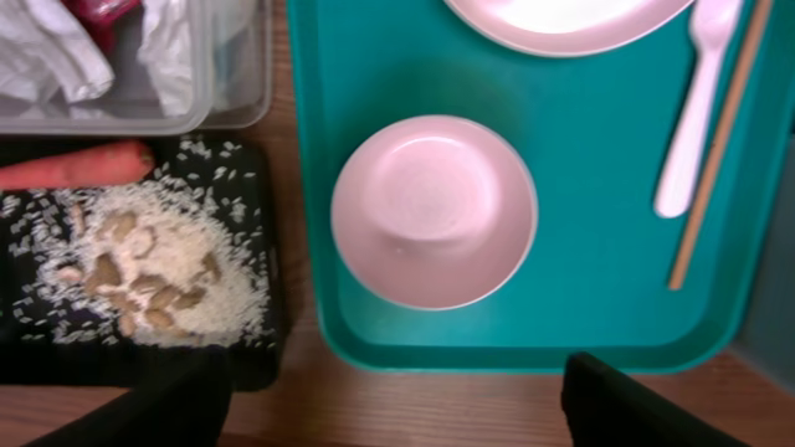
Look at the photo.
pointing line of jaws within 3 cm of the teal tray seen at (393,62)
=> No
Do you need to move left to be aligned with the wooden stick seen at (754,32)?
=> No
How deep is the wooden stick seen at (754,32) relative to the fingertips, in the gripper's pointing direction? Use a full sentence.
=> The wooden stick seen at (754,32) lies ahead of the gripper tips, along the gripper axis, by 19.3 cm.
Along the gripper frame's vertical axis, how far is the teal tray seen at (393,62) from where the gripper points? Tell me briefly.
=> Move 5.2 cm up.
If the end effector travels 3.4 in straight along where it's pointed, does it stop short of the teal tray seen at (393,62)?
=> Yes
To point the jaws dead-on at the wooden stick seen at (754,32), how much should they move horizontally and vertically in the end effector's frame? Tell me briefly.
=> You'd move 21.1 cm to the right and 7.0 cm up.
